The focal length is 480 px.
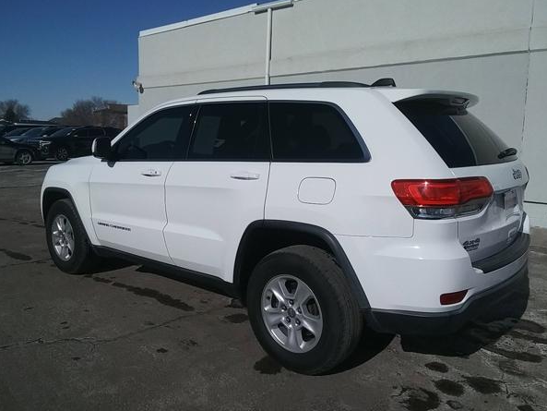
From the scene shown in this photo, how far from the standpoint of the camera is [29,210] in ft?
32.1

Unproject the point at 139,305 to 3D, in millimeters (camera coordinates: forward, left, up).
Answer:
(4486, 1242, -925)

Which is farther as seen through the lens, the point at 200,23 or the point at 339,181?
the point at 200,23

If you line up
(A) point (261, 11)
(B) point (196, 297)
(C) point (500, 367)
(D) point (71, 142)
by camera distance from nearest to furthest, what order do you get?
(C) point (500, 367)
(B) point (196, 297)
(A) point (261, 11)
(D) point (71, 142)

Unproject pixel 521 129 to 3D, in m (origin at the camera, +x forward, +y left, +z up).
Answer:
(8.31, -4.30, 1.31)

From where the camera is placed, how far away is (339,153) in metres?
3.03

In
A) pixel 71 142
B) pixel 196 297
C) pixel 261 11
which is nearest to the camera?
pixel 196 297

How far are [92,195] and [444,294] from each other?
3.54 metres

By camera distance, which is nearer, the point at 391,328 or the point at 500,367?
the point at 391,328

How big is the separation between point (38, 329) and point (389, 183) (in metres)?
3.04

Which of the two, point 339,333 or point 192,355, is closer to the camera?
point 339,333

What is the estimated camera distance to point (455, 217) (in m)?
2.68

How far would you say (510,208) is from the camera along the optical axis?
10.7ft

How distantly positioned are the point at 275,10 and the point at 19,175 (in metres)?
9.86

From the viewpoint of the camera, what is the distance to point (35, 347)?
3589 mm

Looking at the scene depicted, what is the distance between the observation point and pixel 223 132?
379cm

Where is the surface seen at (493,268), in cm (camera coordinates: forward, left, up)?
(292, -134, -38)

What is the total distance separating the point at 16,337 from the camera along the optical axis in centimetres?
375

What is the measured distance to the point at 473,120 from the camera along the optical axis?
3445 millimetres

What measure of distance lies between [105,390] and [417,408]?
1915mm

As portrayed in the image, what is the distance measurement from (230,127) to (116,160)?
144 cm

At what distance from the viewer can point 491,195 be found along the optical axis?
9.45ft

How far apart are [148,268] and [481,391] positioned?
150 inches
